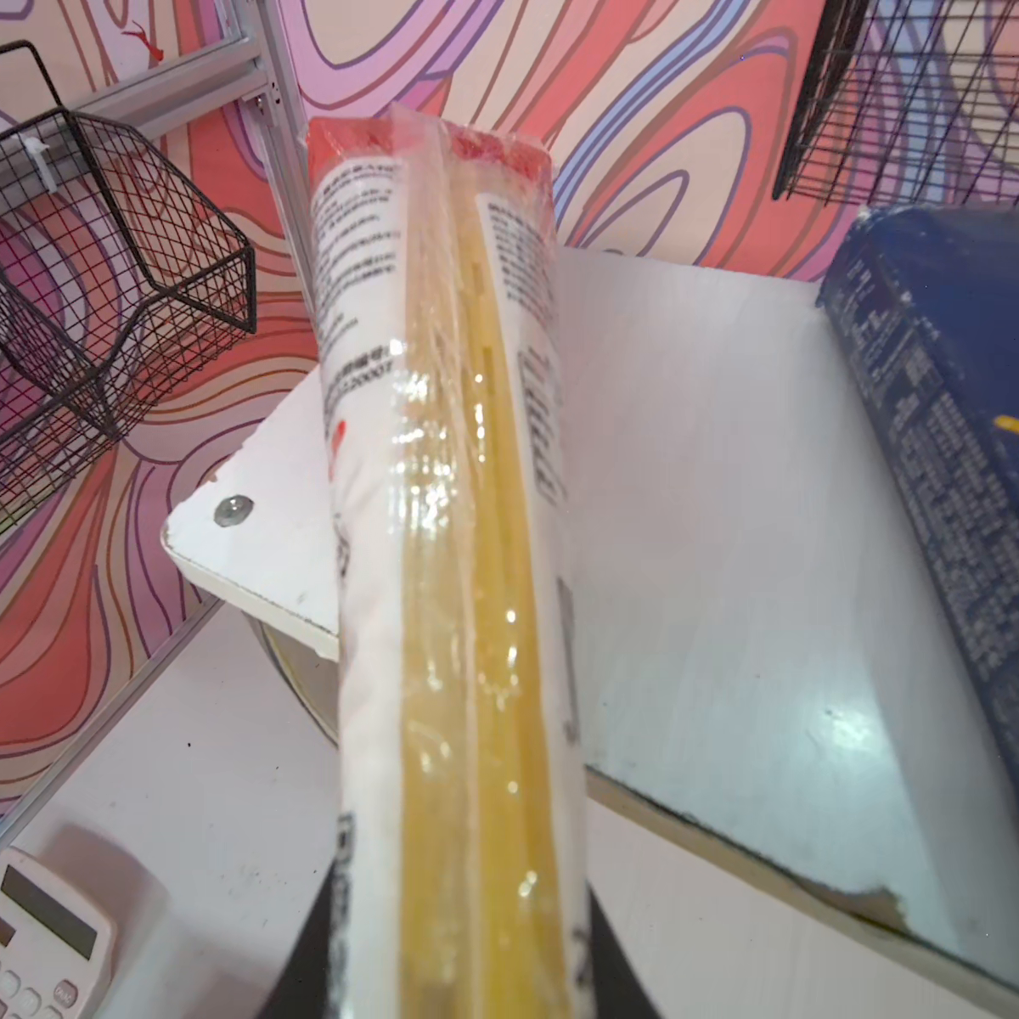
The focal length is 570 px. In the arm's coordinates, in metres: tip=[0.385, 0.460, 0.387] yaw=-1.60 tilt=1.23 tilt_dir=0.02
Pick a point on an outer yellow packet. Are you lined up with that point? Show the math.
Outer yellow packet: at (458, 925)
Spot straight below the gripper: (454, 869)
Gap right in the image ≈ 0.007 m
Gap up in the image ≈ -0.018 m
Image right, in the arm's axes = (cos(yaw), sin(yaw)) = (cos(-1.60), sin(-1.60)) = (-0.029, -1.000)
Image up, in the arm's axes = (-sin(yaw), cos(yaw)) = (1.000, -0.029)
Move = gap right × image right + gap up × image up = 0.007 × (-0.029, -1.000) + (-0.018) × (1.000, -0.029) = (-0.018, -0.006) m
Goal = tip + move = (0.385, 0.460) + (-0.018, -0.006) = (0.367, 0.454) m
Length of the move = √((-0.018)² + (-0.006)²) = 0.019 m
Lined up (within 0.02 m)? 0.019 < 0.02, so yes
